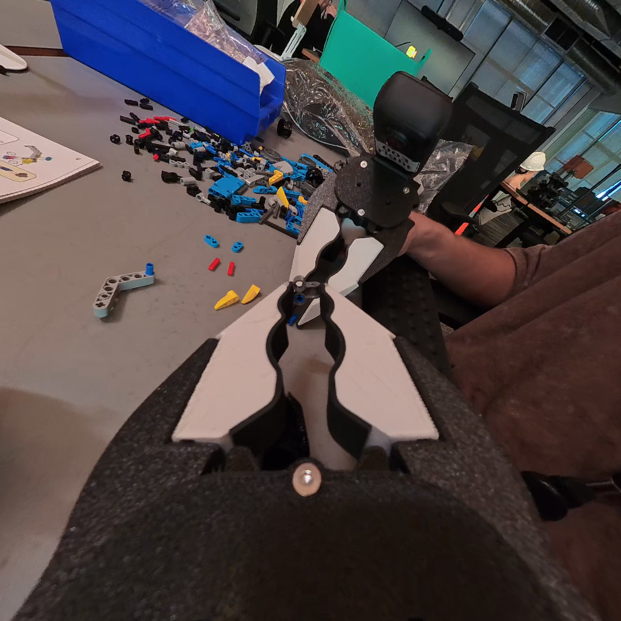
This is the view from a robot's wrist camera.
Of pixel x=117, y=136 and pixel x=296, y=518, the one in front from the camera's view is pixel x=296, y=518.
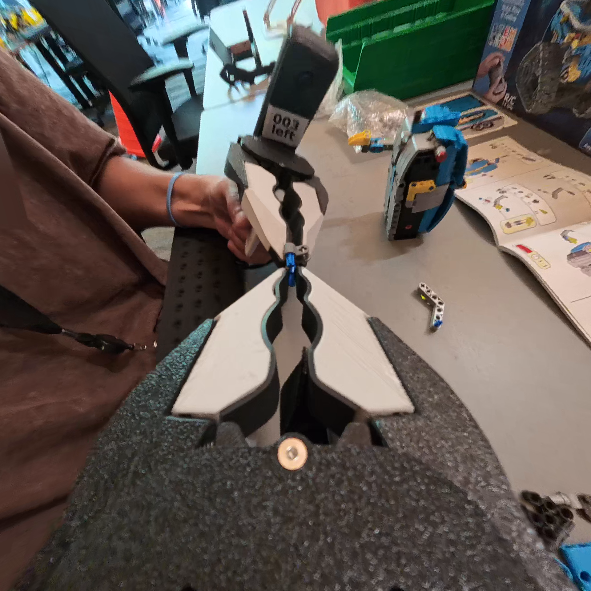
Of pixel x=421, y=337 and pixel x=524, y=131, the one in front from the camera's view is pixel x=421, y=337.
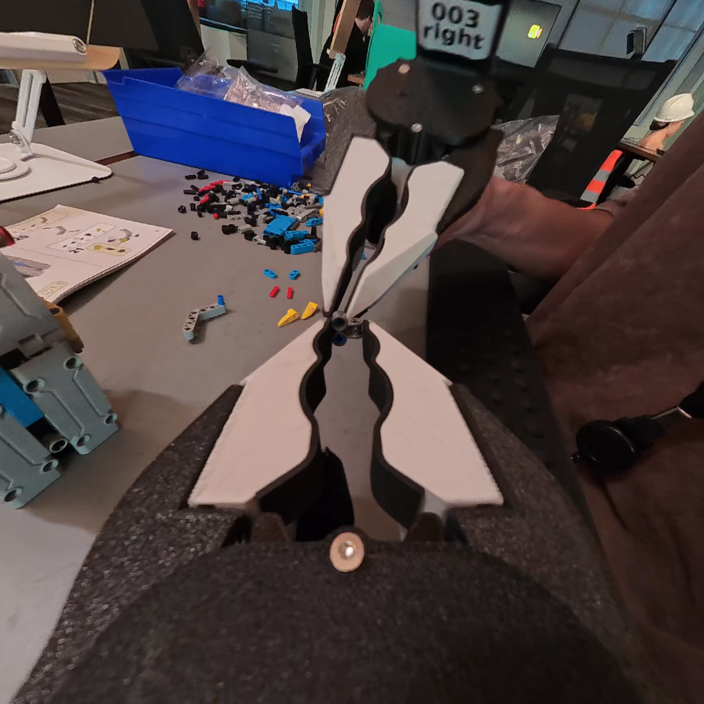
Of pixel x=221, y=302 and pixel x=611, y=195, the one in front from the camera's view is pixel x=221, y=302.
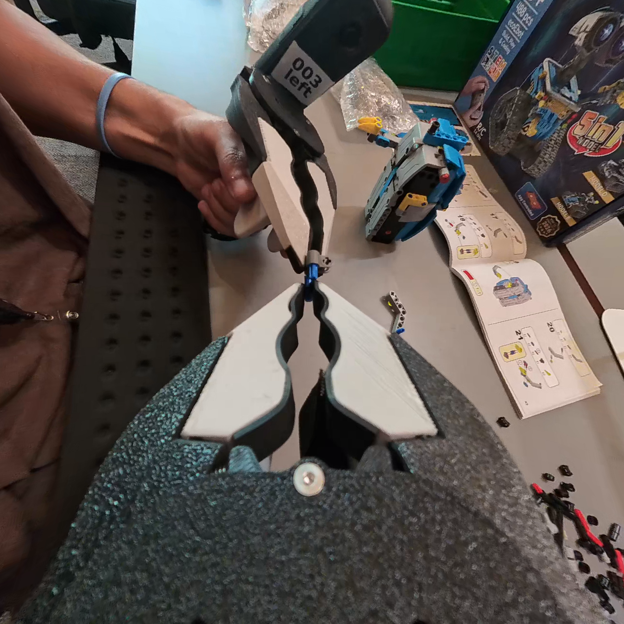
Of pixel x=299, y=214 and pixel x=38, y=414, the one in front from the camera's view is pixel x=299, y=214.
